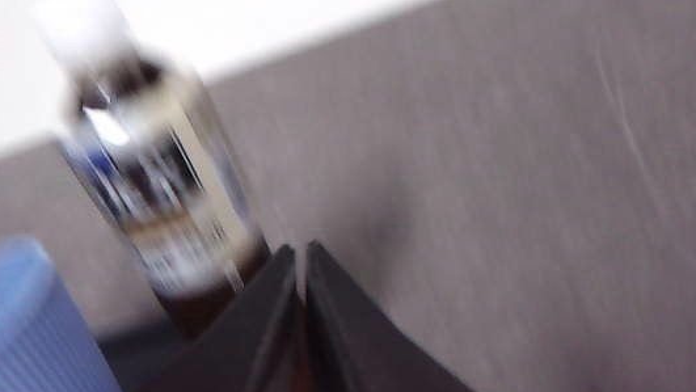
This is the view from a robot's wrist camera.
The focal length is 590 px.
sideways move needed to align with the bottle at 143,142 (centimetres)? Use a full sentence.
The side-to-side move that centers the gripper on the bottle at 143,142 is 5.7 cm left.
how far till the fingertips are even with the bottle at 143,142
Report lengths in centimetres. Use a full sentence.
Looking down the gripper's axis, the fingertips are behind the bottle at 143,142 by 9.6 cm.
